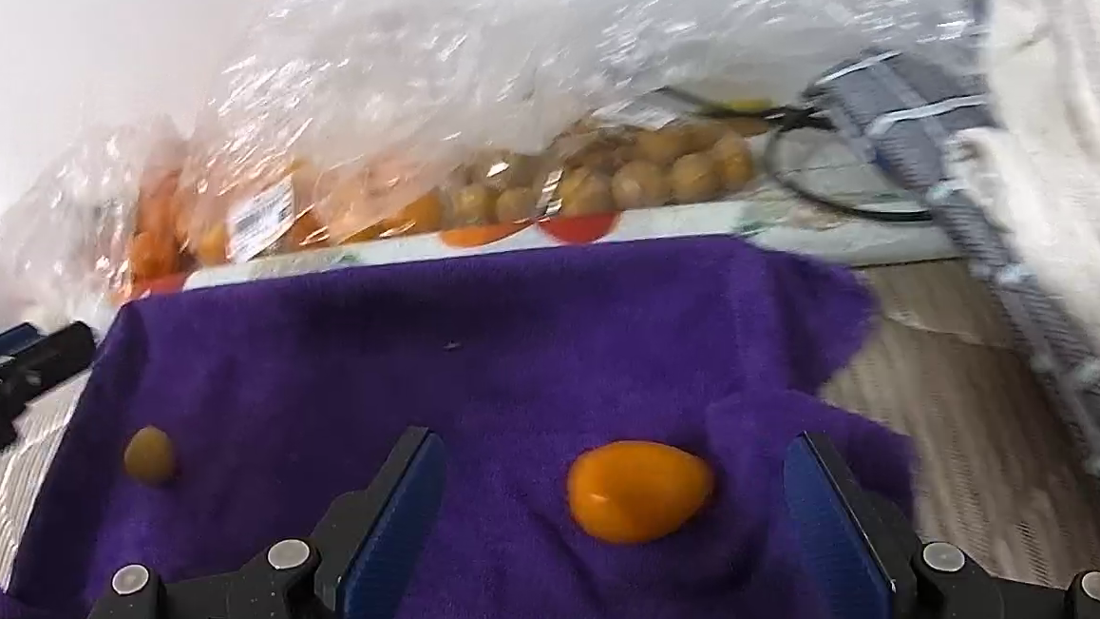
Input: Work out how far the small yellow-brown fruit @ (150, 454) is from the purple towel @ (462, 360). Give it in cm. Format: JSON
Output: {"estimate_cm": 15.7}
Input: Would a 3.1 centimeters slot accommodate the orange oval fruit @ (639, 491) widthwise? Format: JSON
Output: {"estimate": false}
Input: Say which is nearer to the lens: the small yellow-brown fruit @ (150, 454) or the grey checked cloth @ (1078, 360). Format: JSON
Output: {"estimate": "grey checked cloth"}
